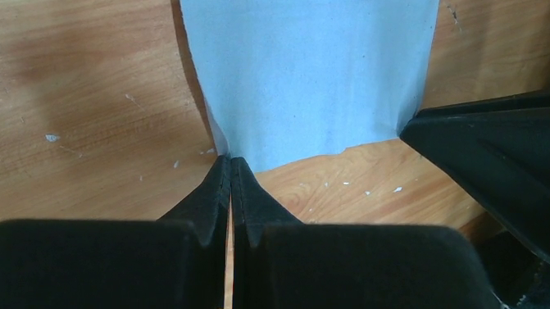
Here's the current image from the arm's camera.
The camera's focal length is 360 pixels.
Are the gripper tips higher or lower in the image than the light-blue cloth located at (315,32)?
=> lower
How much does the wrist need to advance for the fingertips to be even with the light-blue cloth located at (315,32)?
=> 1.7 in
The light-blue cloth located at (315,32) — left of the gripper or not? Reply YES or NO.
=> NO
